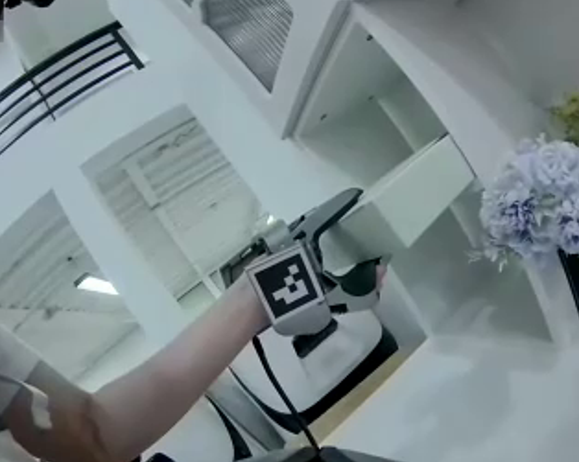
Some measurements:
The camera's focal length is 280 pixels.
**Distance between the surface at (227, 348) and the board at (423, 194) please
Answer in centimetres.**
Just about 24.8 centimetres.

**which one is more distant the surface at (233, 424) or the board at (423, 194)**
The surface at (233, 424) is more distant.

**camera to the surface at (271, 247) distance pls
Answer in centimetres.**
The depth is 28.0 centimetres.

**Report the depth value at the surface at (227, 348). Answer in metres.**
Close to 0.255 metres.

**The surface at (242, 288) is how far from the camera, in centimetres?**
The surface at (242, 288) sits about 26.6 centimetres away.

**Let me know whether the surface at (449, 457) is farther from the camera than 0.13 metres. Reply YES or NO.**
YES

